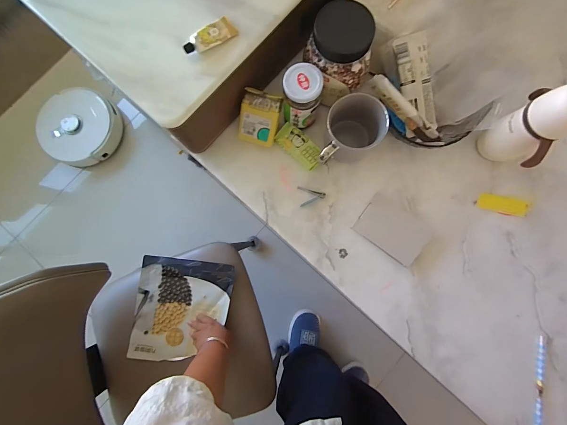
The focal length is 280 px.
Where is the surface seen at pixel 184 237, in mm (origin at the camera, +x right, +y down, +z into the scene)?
(-817, 207, 2316)

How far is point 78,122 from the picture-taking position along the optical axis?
1279mm

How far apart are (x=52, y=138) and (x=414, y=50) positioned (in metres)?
1.497

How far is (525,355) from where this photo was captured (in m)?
0.479

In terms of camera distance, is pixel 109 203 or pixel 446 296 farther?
pixel 109 203

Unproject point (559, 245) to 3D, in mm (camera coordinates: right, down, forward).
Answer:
(489, 58, 500)

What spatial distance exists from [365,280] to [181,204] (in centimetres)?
207.0

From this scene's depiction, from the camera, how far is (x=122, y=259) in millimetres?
2136

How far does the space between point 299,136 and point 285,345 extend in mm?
975

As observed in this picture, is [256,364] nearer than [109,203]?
Yes

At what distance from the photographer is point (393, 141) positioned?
52.6cm

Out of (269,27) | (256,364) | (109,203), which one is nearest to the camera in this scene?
(269,27)

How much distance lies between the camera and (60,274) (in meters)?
0.611

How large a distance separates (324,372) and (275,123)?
0.664 metres

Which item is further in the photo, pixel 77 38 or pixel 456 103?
pixel 456 103

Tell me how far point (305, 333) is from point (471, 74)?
1022 mm

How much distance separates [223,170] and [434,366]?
0.512m

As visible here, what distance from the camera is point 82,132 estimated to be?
131.2cm

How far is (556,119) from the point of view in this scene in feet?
1.224

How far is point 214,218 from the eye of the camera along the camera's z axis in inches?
95.51

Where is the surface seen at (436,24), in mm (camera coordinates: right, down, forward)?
(239, -292, 439)

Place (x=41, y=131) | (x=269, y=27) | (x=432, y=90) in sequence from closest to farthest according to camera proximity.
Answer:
(x=269, y=27)
(x=432, y=90)
(x=41, y=131)

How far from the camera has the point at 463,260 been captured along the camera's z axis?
1.642 feet
